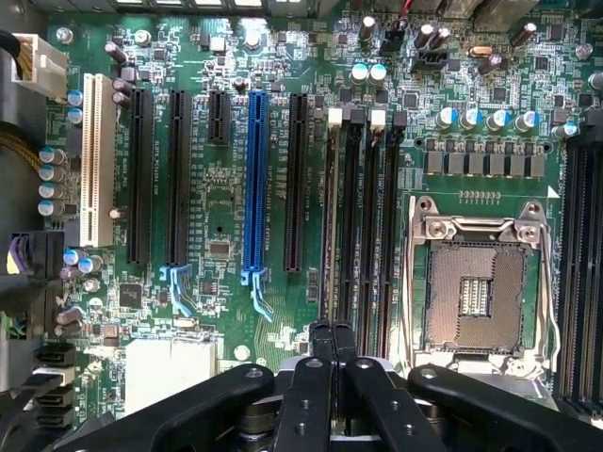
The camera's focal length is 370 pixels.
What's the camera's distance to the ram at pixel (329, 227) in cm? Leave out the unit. 19.3
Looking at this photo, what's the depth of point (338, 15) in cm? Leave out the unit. 19.2
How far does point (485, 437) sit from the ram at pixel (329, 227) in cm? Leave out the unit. 12.0
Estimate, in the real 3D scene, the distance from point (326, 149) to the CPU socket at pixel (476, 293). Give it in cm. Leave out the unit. 10.9
